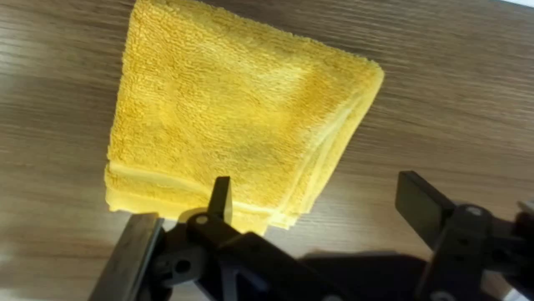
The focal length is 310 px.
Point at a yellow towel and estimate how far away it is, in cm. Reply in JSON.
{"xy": [243, 103], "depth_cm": 20.6}
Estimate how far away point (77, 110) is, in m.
0.24
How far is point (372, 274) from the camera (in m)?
0.09
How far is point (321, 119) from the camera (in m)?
0.20
